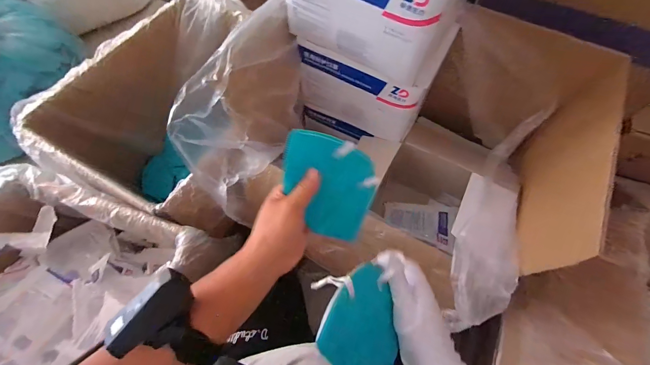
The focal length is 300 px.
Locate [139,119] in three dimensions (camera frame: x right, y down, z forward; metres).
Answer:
(-0.552, -0.189, 0.891)

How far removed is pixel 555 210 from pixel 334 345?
45.1 centimetres

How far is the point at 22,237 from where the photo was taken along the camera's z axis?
2.012ft

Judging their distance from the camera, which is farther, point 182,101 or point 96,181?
point 96,181

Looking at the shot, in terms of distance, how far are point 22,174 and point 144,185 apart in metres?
0.351

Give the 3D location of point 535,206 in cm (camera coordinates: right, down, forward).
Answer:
(39.5, 4.4, 56.1)

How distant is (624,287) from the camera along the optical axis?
56.6cm

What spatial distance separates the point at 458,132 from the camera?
74.1 cm

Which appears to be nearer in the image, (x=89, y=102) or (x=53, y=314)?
(x=53, y=314)

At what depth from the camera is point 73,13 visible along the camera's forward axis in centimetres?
143.2

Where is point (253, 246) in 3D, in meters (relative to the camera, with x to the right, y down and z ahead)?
(-0.070, 0.063, 0.295)

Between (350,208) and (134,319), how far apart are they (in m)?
0.231

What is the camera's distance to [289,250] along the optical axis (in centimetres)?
31.0

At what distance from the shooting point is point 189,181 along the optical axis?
606 millimetres

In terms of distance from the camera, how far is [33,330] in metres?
0.568

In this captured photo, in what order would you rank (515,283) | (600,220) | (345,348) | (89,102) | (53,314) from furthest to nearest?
(89,102) > (53,314) > (515,283) > (600,220) > (345,348)

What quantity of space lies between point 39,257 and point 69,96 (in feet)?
1.247

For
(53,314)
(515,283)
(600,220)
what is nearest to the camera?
(600,220)

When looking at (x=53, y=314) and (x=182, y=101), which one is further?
(x=53, y=314)

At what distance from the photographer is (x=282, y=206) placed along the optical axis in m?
0.302

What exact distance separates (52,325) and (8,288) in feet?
0.354

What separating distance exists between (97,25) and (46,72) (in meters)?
0.442

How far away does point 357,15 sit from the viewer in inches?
18.03
